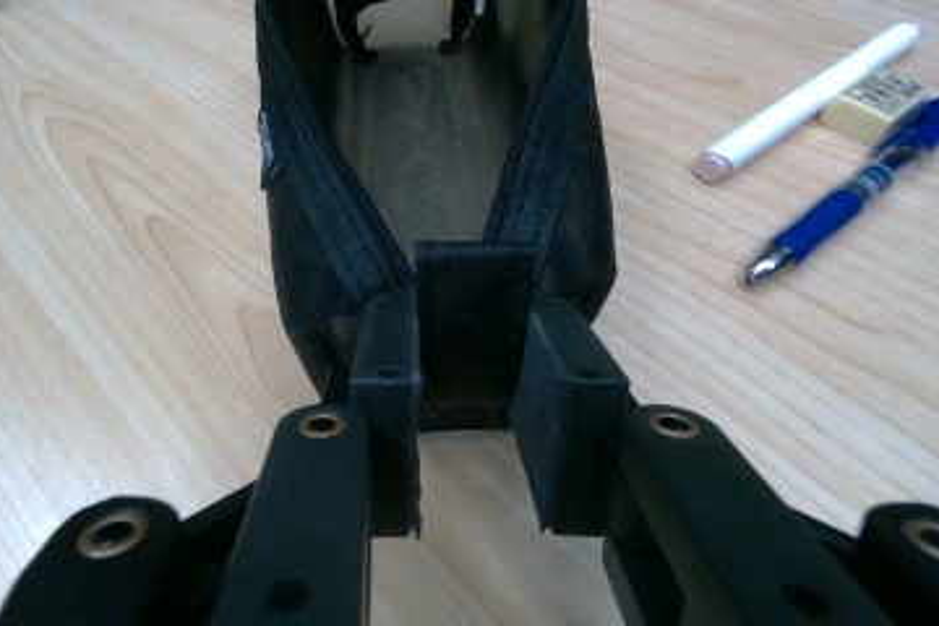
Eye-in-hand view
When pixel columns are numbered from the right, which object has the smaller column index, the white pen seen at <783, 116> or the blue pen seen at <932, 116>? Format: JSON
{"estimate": "the blue pen"}
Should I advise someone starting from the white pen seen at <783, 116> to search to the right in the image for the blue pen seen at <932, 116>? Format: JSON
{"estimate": "yes"}
